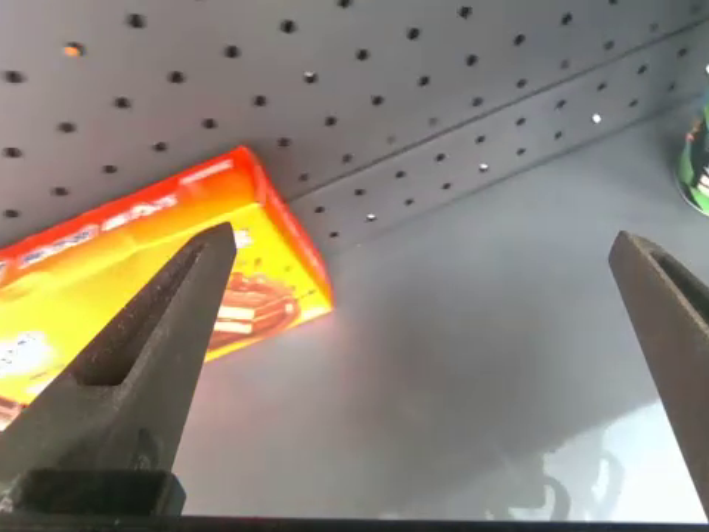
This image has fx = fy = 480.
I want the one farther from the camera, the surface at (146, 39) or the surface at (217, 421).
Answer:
Comparing the surface at (217, 421) and the surface at (146, 39), the more distant object is the surface at (217, 421).
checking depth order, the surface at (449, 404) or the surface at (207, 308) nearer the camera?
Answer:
Comparing the surface at (449, 404) and the surface at (207, 308), the smaller distance from the camera belongs to the surface at (207, 308).
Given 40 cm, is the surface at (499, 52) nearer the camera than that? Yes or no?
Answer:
Yes.
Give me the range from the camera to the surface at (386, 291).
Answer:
The estimated depth of the surface at (386, 291) from the camera is 28.0 cm.
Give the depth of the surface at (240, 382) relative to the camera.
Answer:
Along the camera's viewing axis, the surface at (240, 382) is 27.4 cm out.
